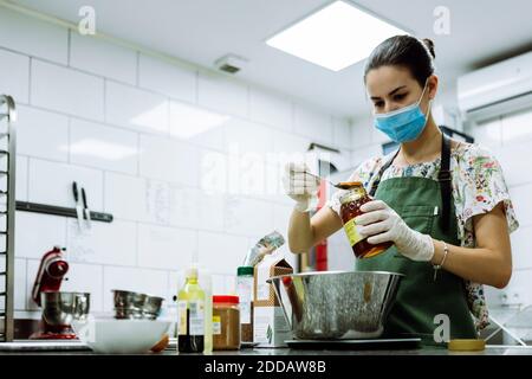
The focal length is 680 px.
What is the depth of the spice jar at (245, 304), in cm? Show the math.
Edges: (245, 265), (245, 343)
Physical size across the line of sight ~ 14.8 cm
Size in pixels = 343 - 265 = 78 px
Distance from the camera = focal length * physical size / size in pixels = 680 * 14.8 / 78 = 129.0 cm
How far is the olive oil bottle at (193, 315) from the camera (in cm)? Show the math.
Edges: (192, 268), (190, 353)
Physical size across the line of sight ~ 13.3 cm
Size in pixels = sqrt((192 - 190)**2 + (353 - 268)**2) = 85 px
Distance from the camera = focal length * physical size / size in pixels = 680 * 13.3 / 85 = 106.4 cm
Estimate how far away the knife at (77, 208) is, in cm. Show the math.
Edges: (74, 181), (80, 228)
Physical size across the line of sight ~ 20.0 cm
Size in pixels = sqrt((80 - 74)**2 + (228 - 181)**2) = 47 px
Distance from the camera = focal length * physical size / size in pixels = 680 * 20.0 / 47 = 289.4 cm
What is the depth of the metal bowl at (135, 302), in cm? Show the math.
Edges: (113, 303), (162, 303)
Physical size across the line of sight ~ 12.3 cm
Size in pixels = 162 - 113 = 49 px
Distance from the camera = focal length * physical size / size in pixels = 680 * 12.3 / 49 = 170.7 cm
